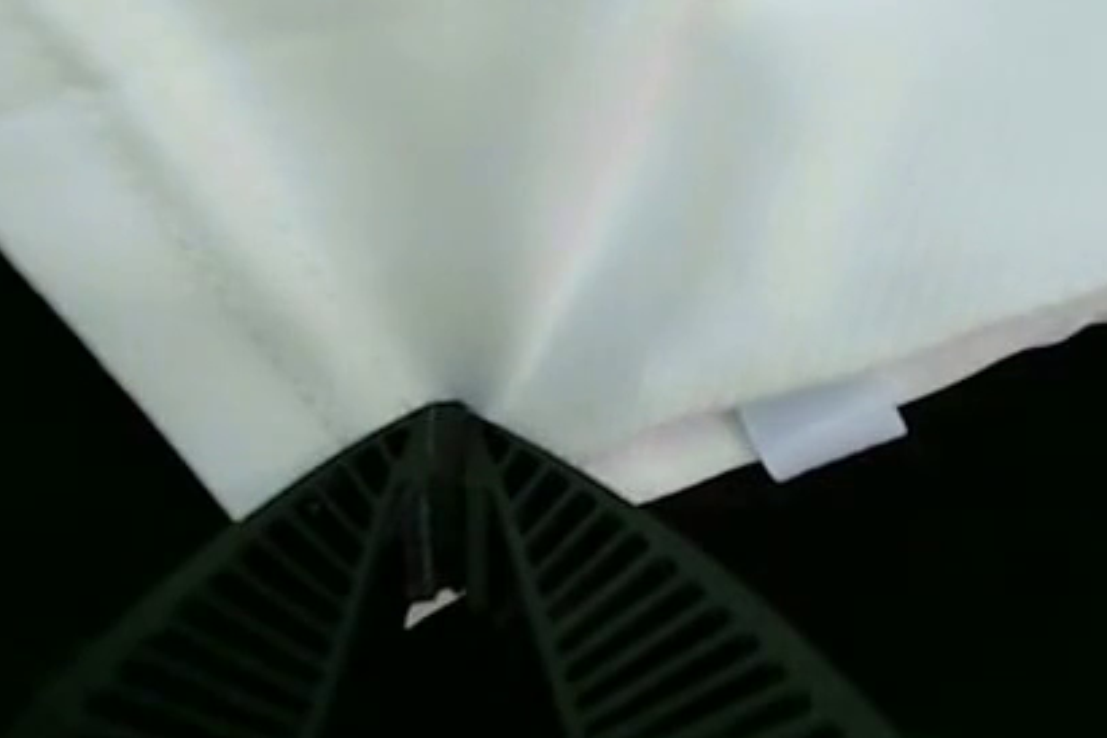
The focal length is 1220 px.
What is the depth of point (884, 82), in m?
0.15
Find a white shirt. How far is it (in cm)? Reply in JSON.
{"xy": [623, 25], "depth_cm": 14.2}
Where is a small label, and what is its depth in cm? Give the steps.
Position in the image: (825, 429)
Opposite edges: (753, 447), (892, 395)
Apparent size = √((892 - 753)² + (447 - 395)²) = 148 px
True size ≈ 1.9 cm
Distance from the camera = focal length · true size / apparent size = 1220 · 1.9 / 148 = 15.7 cm
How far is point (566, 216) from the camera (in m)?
0.15
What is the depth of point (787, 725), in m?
0.10
